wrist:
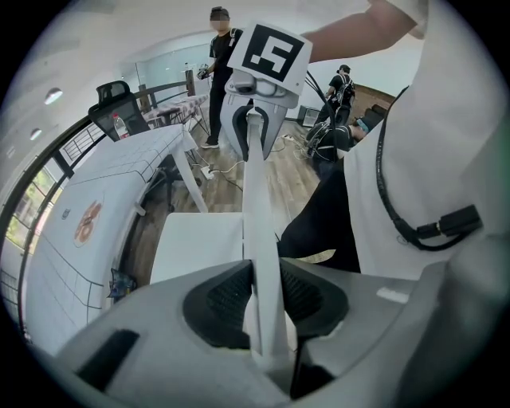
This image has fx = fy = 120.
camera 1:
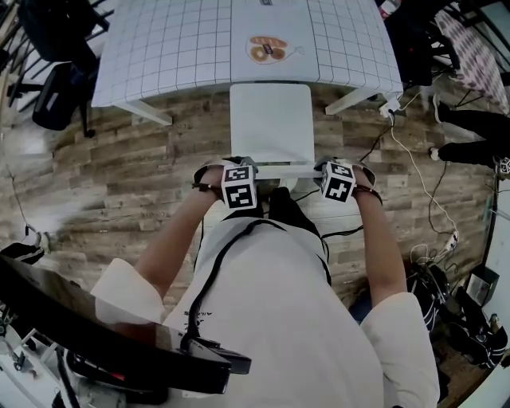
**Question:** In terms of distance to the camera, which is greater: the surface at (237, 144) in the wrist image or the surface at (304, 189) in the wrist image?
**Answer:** the surface at (304, 189) in the wrist image

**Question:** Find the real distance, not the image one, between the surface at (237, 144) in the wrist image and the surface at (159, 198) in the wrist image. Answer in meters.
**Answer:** about 1.398m

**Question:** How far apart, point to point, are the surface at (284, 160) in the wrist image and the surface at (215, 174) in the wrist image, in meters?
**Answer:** about 0.982m

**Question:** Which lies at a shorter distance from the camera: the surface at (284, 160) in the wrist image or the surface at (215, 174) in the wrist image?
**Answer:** the surface at (215, 174) in the wrist image

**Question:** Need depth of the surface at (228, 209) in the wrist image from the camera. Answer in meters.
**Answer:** about 1.108m

